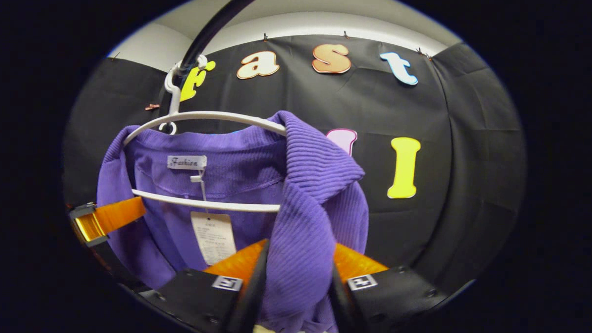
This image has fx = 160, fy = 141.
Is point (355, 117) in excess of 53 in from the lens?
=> no
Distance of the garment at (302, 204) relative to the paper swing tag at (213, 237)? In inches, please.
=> Roughly 4.7 in.
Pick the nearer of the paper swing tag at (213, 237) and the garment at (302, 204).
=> Pretty sure it's the garment.
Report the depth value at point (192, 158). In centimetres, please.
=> About 12.7 cm.
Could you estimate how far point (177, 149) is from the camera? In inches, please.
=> It's about 5.1 in away.
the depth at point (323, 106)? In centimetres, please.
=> Around 58.5 cm.
